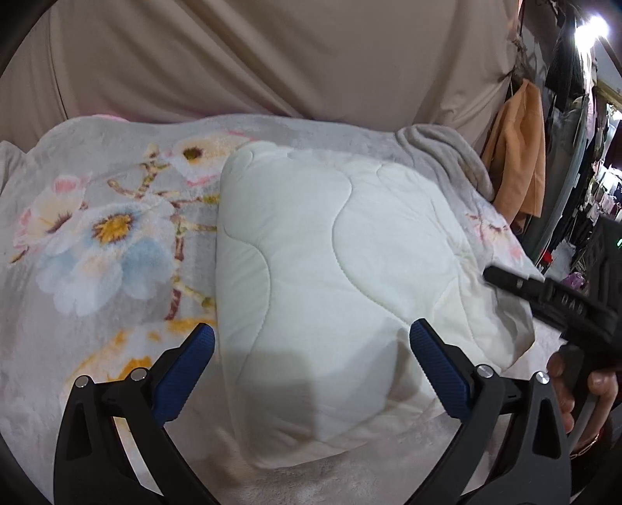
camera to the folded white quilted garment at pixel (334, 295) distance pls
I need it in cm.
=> Looks like 13 cm.
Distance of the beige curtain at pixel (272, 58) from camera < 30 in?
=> yep
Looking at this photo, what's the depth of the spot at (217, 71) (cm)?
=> It's 36 cm away.
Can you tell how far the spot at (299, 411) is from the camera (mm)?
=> It's roughly 100 mm from the lens.
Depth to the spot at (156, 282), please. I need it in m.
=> Around 0.20 m.
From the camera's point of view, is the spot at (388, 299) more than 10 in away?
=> nope
